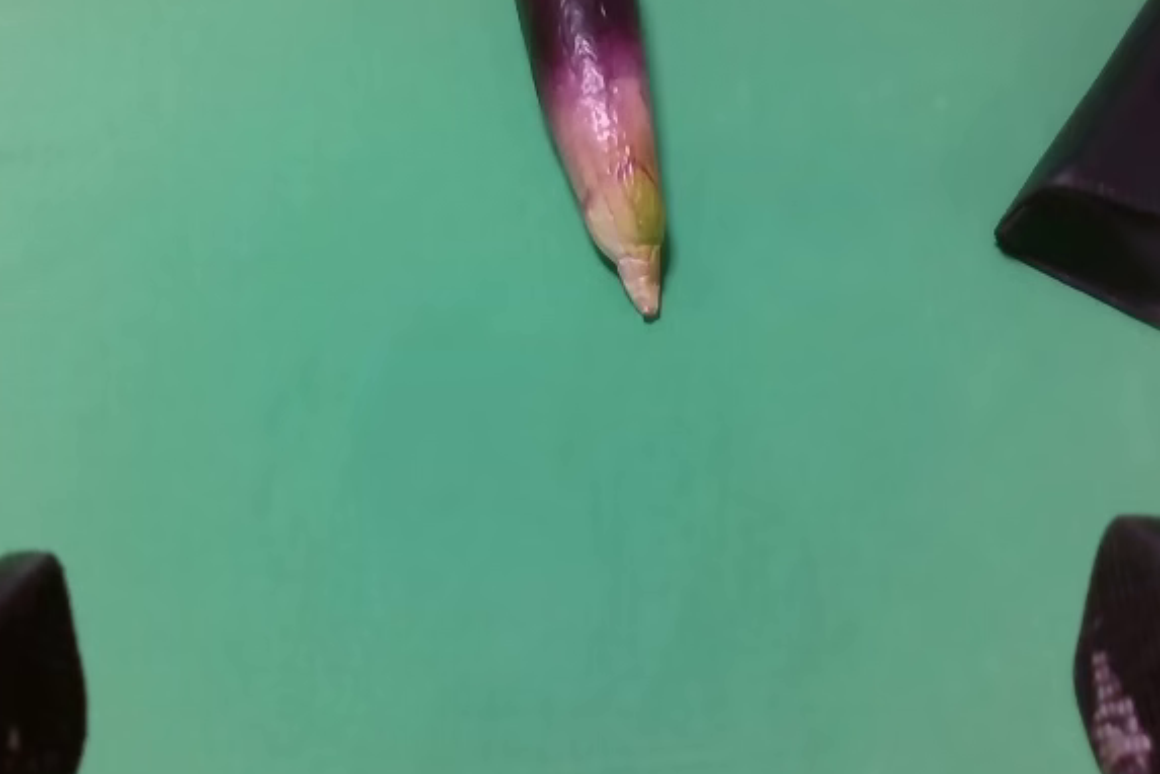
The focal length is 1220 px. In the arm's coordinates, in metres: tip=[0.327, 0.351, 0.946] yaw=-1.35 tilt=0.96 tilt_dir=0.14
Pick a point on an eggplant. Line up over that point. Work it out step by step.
Eggplant: at (592, 75)
Going straight down, the gripper lands: below the picture
Offset right in the picture: about 0.041 m
Offset up in the picture: about 0.247 m
Picture right, in the arm's axes = (cos(yaw), sin(yaw)) = (cos(-1.35), sin(-1.35)) = (0.219, -0.976)
Picture up, in the arm's axes = (-sin(yaw), cos(yaw)) = (0.976, 0.219)
Move = offset right * picture right + offset up * picture up = 0.041 * (0.219, -0.976) + 0.247 * (0.976, 0.219) = (0.250, 0.014) m
Target = tip + move = (0.327, 0.351) + (0.250, 0.014) = (0.577, 0.365) m
Distance to move = sqrt(0.250^2 + 0.014^2) = 0.250 m
Lined up before the move (within 0.02 m)? 0.250 >= 0.02, so no
